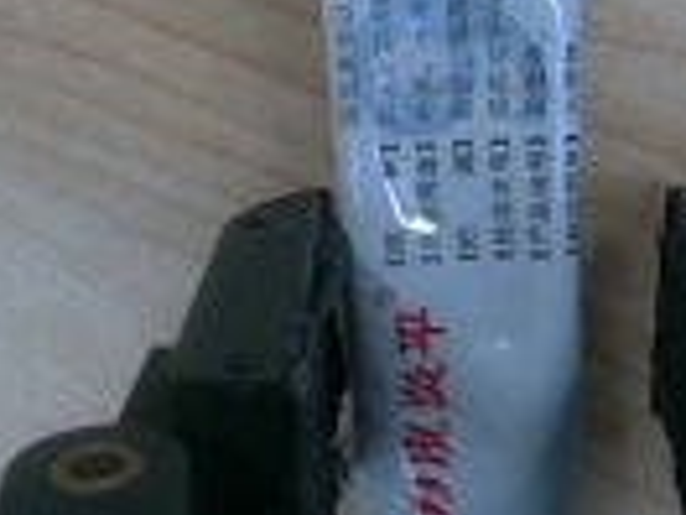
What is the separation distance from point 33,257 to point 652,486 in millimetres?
67

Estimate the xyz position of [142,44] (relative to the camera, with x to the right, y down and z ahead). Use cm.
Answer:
(-1.8, -2.0, 10.5)

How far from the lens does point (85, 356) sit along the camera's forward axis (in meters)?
0.115

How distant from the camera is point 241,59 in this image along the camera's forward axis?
0.105 meters

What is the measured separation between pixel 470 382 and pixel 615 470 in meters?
0.037

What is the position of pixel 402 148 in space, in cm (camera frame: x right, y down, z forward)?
(0.4, -0.8, 8.2)

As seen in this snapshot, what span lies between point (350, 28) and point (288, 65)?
0.083 ft

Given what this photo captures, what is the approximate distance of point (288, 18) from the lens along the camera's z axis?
0.339 feet

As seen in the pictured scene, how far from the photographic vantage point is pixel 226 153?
0.353 ft

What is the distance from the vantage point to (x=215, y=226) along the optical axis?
4.33 inches

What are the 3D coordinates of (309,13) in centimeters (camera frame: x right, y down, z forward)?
(-0.3, -2.2, 10.3)

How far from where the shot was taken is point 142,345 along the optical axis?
0.375 feet

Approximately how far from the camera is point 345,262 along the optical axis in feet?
0.286

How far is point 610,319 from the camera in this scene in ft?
0.365

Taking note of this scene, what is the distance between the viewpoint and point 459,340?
0.086m
